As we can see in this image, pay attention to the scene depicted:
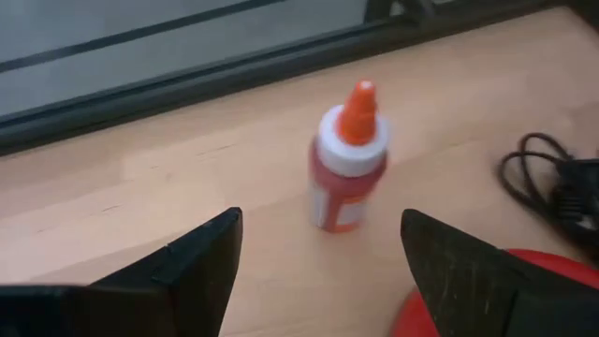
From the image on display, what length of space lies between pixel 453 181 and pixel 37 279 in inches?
10.90

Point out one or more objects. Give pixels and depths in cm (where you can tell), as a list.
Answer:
- dark cable (547, 183)
- small red food coloring bottle (346, 173): 12.2 cm

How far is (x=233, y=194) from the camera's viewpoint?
20.8 centimetres

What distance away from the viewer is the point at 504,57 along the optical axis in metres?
0.253

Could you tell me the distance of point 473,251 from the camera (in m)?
0.068

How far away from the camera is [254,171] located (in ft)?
0.706

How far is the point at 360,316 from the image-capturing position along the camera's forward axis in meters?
0.173

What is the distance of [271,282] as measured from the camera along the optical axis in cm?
18.3

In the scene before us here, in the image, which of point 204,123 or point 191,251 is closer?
point 191,251

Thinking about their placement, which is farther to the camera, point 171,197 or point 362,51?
point 362,51

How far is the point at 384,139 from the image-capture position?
0.117 m

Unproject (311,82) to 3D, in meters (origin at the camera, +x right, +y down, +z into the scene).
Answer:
(0.010, -0.069, 0.247)

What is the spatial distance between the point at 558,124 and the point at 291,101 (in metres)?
0.201

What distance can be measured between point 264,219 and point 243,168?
4.1 centimetres

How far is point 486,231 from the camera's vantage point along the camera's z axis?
19.1 cm

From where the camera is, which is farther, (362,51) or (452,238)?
(362,51)

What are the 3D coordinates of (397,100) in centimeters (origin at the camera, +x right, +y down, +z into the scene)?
(7.7, -5.3, 23.7)

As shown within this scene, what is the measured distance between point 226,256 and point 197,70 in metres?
0.189
